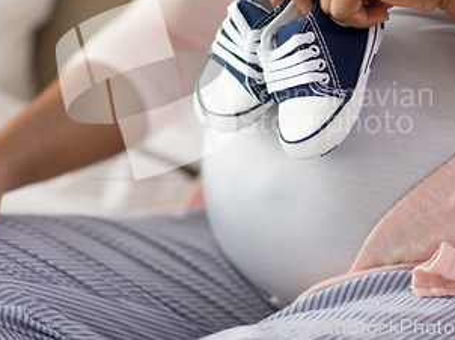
The camera's distance to the pair of baby shoes comes out to 523 mm.
The image puts the white rubber toe cap at (305, 116) at a depth of 516 mm.
The camera sees the point at (151, 54) at a depth of 710 mm.
In camera coordinates, the point at (44, 109) has a depth of 669 mm.
Judging by eye, the navy baby sneaker at (237, 62) is 554 mm from the camera.
The camera's distance to the point at (283, 268) comes out to 569 mm.
